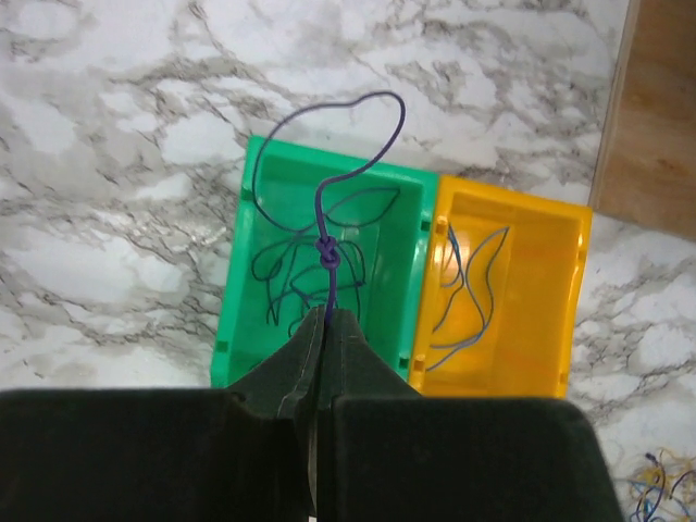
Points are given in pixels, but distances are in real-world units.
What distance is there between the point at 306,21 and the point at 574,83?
24.5 centimetres

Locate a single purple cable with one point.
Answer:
(321, 207)

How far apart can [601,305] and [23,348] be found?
47.6cm

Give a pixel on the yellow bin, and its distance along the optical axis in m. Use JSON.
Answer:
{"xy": [566, 283], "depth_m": 0.302}

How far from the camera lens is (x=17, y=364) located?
11.51 inches

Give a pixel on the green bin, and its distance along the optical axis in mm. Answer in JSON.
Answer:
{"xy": [241, 273], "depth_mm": 246}

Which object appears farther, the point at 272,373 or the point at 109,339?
the point at 109,339

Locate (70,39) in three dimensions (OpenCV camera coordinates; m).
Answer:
(-0.194, -0.157, 0.291)

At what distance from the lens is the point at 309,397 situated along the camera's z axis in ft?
0.262

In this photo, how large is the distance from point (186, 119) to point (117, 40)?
69 mm

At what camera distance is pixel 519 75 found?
36.9cm

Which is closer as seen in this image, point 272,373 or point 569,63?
point 272,373

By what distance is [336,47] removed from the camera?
0.333m

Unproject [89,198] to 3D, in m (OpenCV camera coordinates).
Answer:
(-0.184, -0.048, 0.298)

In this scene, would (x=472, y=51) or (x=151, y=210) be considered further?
(x=472, y=51)

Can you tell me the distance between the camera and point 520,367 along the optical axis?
337 millimetres

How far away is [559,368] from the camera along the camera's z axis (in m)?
0.299

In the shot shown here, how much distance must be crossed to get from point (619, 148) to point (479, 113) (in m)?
0.136

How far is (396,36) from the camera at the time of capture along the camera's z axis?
1.126 ft

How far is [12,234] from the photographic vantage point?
288 mm
